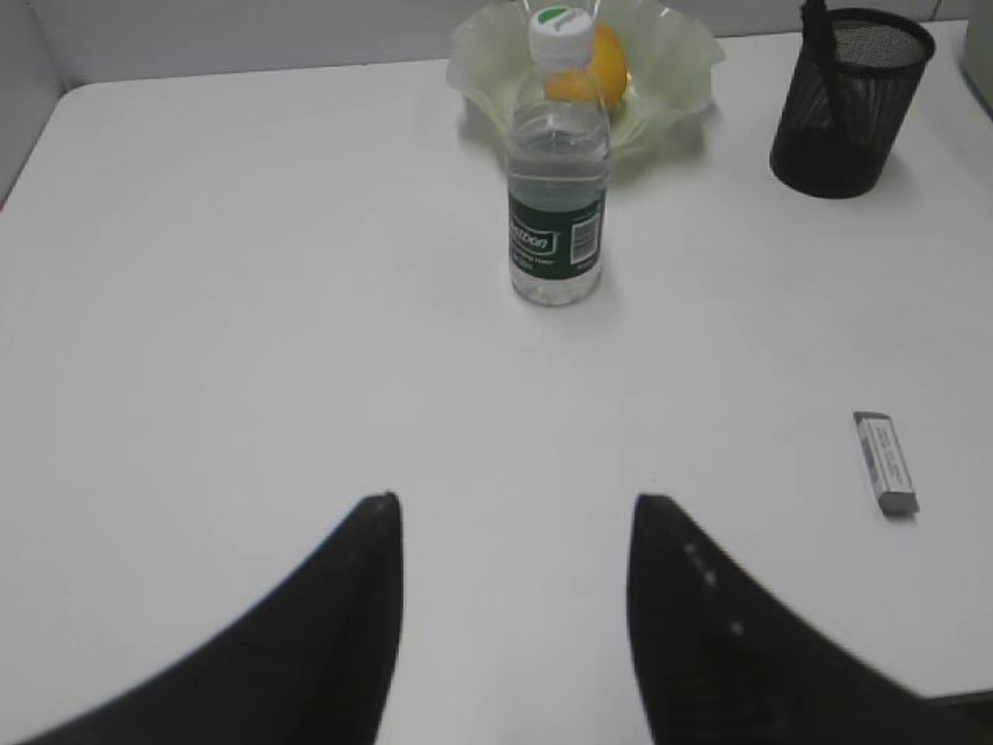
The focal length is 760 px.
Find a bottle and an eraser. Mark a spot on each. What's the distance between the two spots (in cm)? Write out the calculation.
Bottle: at (554, 202), depth: about 42.1 cm
Eraser: at (888, 460), depth: about 39.3 cm
Difference across the image: about 21.7 cm
Depth difference = 42.1 - 39.3 = 2.8 cm
Distance = sqrt(difference across the image^2 + depth difference^2) = sqrt(21.7^2 + 2.8^2) = 21.9 cm
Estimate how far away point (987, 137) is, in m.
0.596
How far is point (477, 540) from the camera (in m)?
0.377
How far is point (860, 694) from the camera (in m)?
0.068
